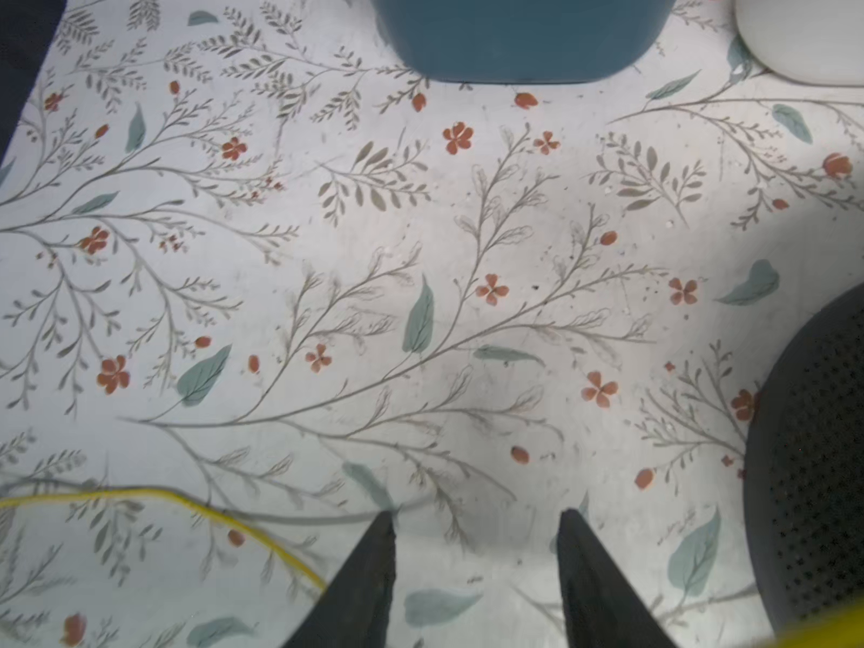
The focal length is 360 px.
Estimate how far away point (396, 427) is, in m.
0.161
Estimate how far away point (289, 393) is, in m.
0.170
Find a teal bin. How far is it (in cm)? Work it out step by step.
Location: (484, 41)
Edge pixels: (389, 41), (653, 41)
Size in pixels = 653 - 389 = 264 px
Physical size ~ 12.5 cm
Depth = focal length * physical size / size in pixels = 360 * 12.5 / 264 = 17.0 cm
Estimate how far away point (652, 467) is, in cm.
14.6
